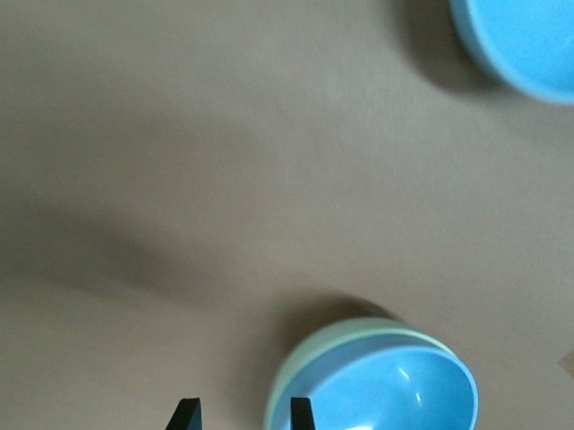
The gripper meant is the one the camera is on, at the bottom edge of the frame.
Question: Is the blue bowl at pixel (384, 416) rightward of where the gripper currently is?
(A) Yes
(B) No
Answer: A

Question: What's the remaining forward stroke to the green bowl at pixel (297, 372)?
(A) 2 inches
(B) 3 inches
Answer: B

Question: Along the viewing direction, how far away is the blue bowl at pixel (384, 416)?
(A) 12 inches
(B) 23 inches
Answer: A

Question: With respect to the gripper, is the green bowl at pixel (297, 372) located on the left or on the right?
(A) right
(B) left
Answer: A

